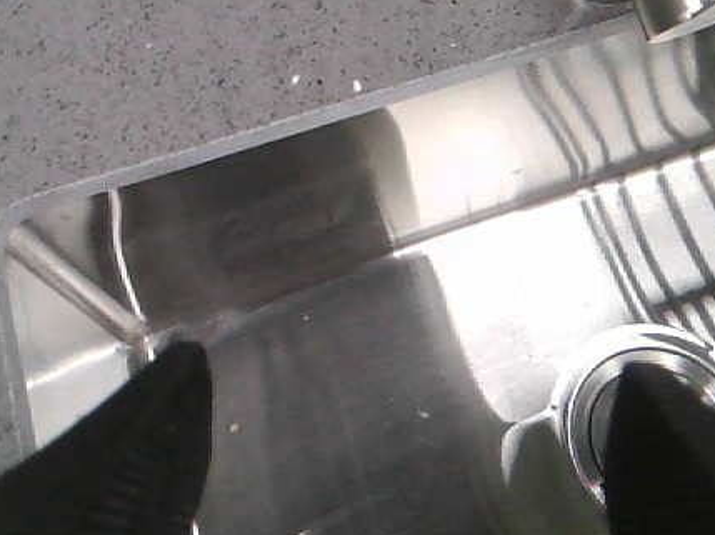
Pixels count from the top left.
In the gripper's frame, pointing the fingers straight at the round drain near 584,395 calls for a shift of 13.2 centimetres to the right and 24.2 centimetres down.
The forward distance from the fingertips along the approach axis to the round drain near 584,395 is 30.1 centimetres.
